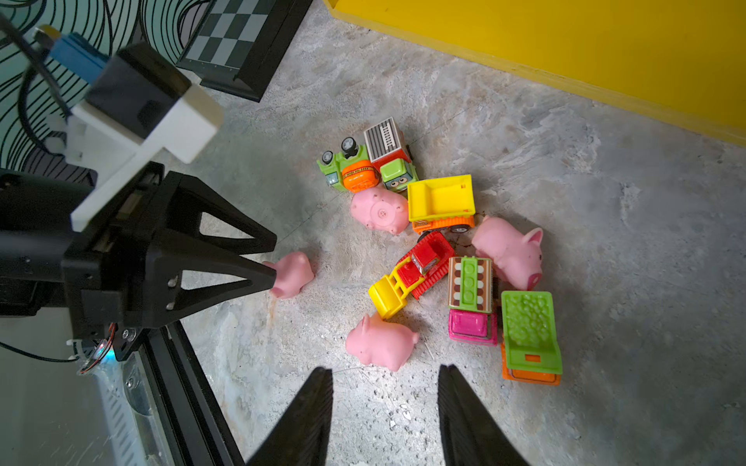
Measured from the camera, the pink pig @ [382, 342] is 6.6 inches away.
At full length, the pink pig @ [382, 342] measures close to 1.6 inches.
